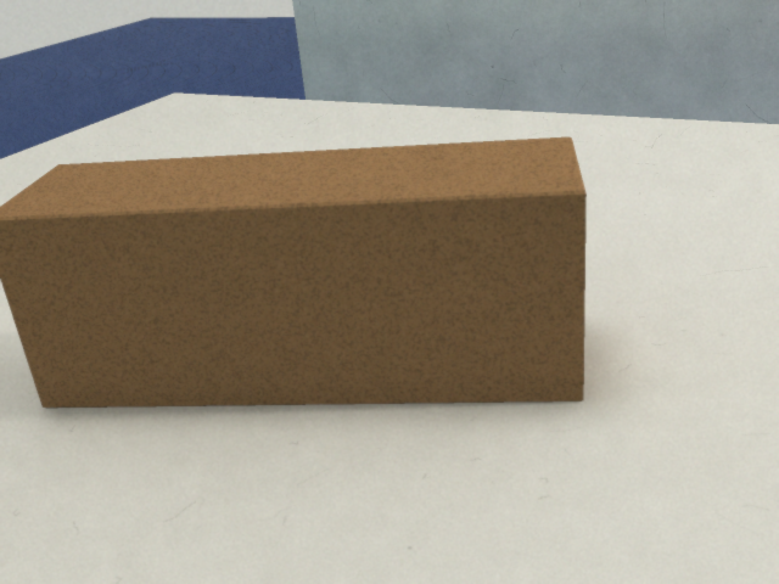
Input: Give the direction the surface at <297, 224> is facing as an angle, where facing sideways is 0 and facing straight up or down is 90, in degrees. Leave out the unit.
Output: 0
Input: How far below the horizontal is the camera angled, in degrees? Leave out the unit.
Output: 27
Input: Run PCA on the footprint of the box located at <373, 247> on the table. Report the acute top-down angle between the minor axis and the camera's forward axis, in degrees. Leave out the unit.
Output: 6
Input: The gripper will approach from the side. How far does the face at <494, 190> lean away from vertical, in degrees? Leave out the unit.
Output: 88
